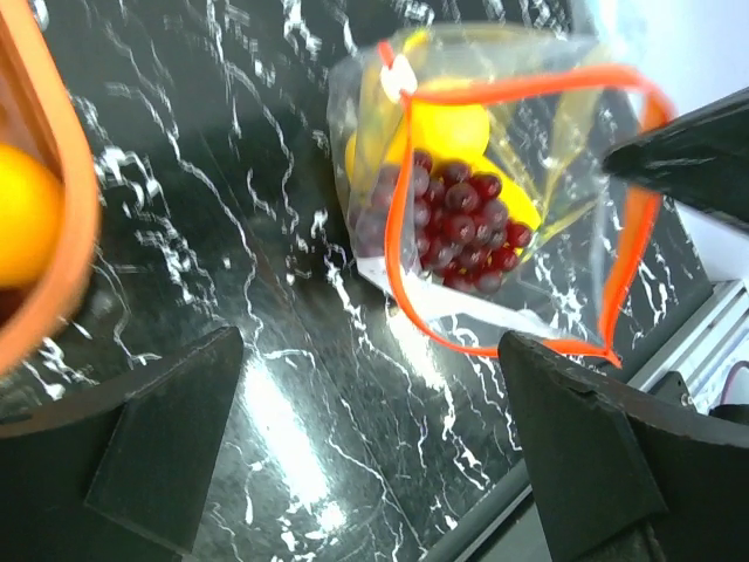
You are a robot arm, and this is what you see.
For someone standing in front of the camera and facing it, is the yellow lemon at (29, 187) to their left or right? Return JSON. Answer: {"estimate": "right"}
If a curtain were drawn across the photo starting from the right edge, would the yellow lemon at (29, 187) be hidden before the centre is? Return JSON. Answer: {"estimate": "no"}
